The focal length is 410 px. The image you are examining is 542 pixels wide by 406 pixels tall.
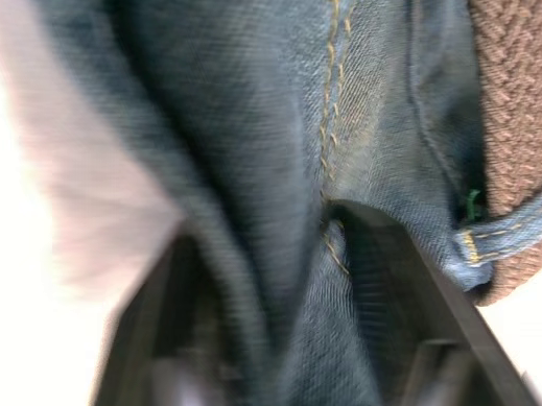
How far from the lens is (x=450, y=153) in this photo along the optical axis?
0.360ft

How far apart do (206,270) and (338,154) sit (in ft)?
0.148

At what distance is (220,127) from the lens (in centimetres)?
6.4

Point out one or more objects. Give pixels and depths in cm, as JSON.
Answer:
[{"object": "belt", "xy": [518, 106], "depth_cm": 9.5}]

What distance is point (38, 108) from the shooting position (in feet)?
0.238

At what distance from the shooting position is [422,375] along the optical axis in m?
0.066

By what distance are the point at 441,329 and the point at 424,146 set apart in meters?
0.060

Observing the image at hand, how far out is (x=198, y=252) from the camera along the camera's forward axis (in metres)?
0.067

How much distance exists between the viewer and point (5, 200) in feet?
0.276

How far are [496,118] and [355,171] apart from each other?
0.035 meters

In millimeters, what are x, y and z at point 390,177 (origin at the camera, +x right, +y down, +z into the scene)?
(32, -7, 110)

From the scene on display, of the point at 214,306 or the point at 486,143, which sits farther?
the point at 486,143

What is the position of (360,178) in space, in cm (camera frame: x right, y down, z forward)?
(2.3, -0.6, 10.5)

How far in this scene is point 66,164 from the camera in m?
0.078

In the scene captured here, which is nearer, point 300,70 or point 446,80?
point 300,70

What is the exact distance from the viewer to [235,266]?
0.068 m

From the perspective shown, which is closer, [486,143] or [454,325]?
[454,325]

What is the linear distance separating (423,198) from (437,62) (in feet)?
0.116
